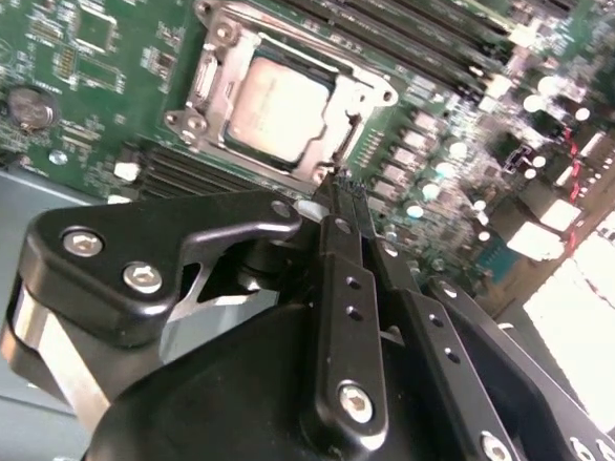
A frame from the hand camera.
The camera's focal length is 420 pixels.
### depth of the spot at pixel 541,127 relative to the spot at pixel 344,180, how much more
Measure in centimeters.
Subtracting the depth of the spot at pixel 344,180 from that of the spot at pixel 541,127 gives 5.3 cm.

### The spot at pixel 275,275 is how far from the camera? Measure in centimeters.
The image puts the spot at pixel 275,275 at a depth of 11.2 cm.

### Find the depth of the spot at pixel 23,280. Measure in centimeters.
From the viewpoint of this photo, the spot at pixel 23,280 is 7.1 cm away.

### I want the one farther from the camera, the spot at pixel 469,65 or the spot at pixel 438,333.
Between the spot at pixel 469,65 and the spot at pixel 438,333, the more distant from the lens is the spot at pixel 469,65.

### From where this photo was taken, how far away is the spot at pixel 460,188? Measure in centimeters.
The depth at the spot at pixel 460,188 is 23.3 cm.

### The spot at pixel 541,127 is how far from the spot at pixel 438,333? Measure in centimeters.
Straight-line distance, the spot at pixel 438,333 to the spot at pixel 541,127: 17.1 cm.

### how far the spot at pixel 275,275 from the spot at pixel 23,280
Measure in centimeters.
The spot at pixel 23,280 lies at a distance from the spot at pixel 275,275 of about 5.8 cm.

